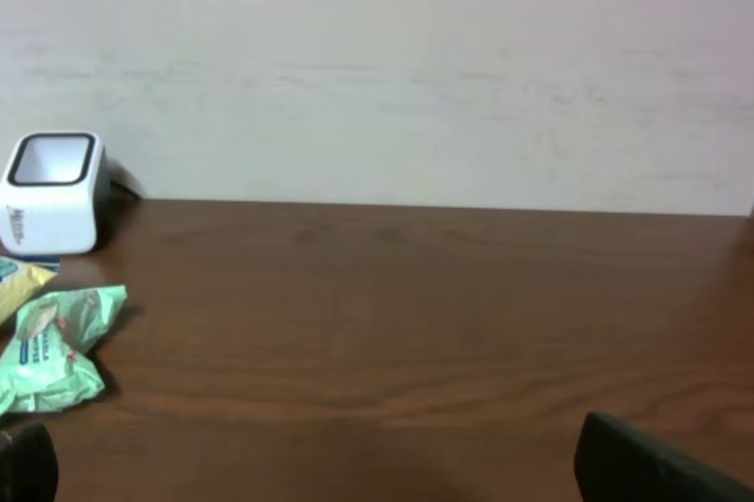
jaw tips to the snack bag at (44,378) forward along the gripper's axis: 7.0 in.
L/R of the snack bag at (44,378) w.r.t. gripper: Left.
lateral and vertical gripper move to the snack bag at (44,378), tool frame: Left 6.2 in, then down 4.2 in.
